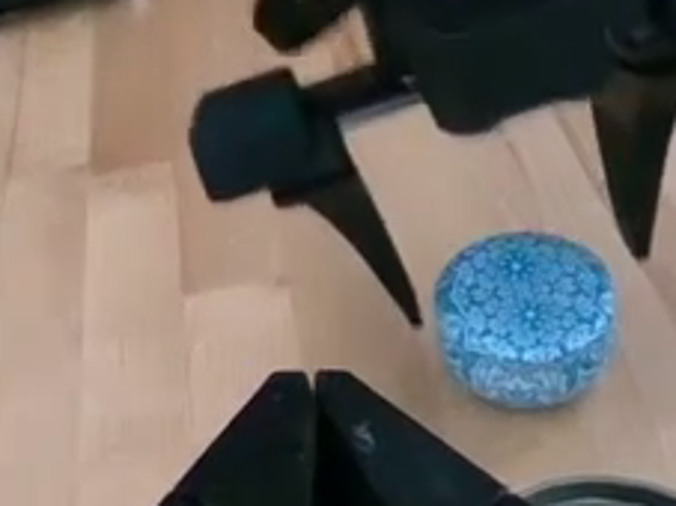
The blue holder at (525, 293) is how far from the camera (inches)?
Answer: approximately 13.7 inches
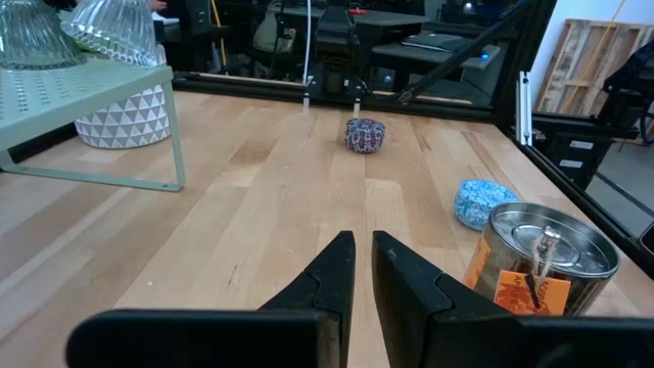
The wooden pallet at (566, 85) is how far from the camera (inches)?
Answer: approximately 134.8 inches
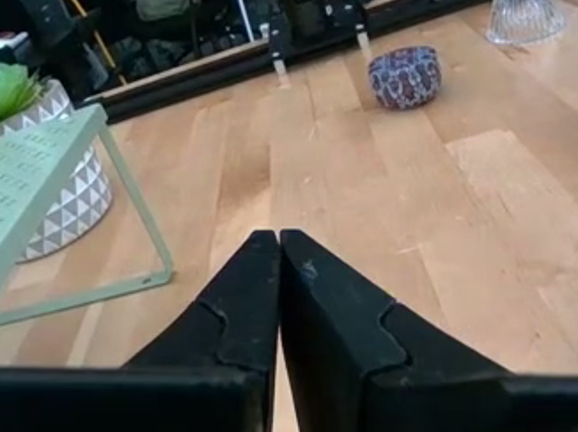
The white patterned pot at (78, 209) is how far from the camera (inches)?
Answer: approximately 20.9 inches
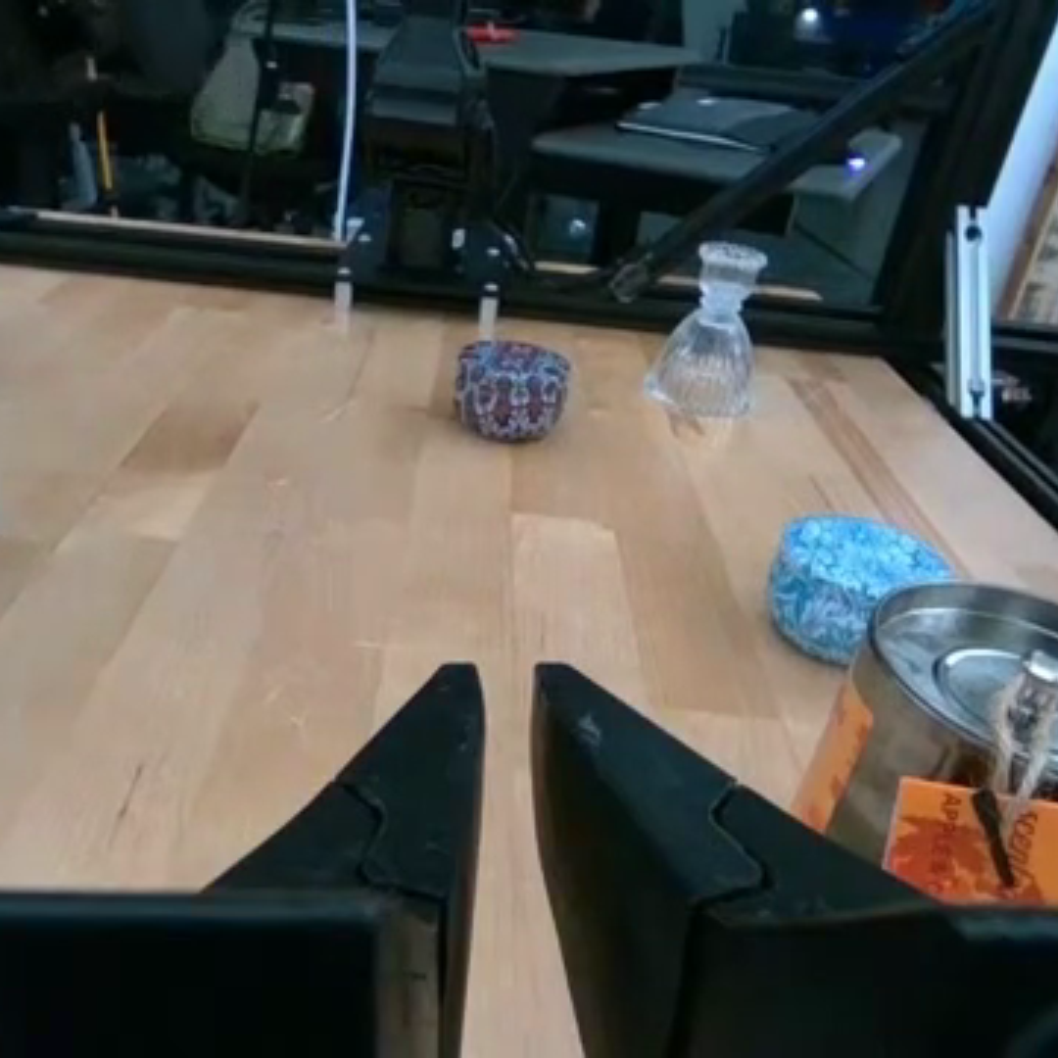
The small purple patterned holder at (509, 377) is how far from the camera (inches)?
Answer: approximately 20.0 inches
